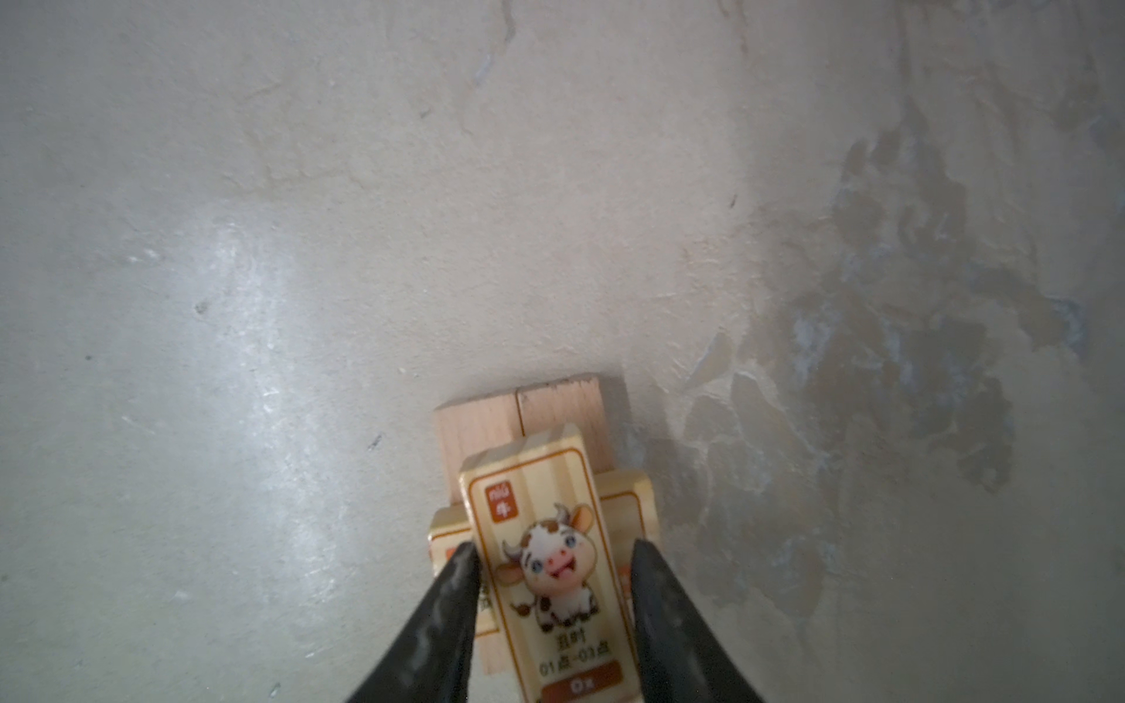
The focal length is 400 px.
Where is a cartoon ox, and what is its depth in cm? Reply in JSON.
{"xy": [558, 566], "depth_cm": 8.8}
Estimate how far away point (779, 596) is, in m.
0.138
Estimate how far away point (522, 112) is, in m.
0.130
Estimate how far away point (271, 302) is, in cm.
12.5
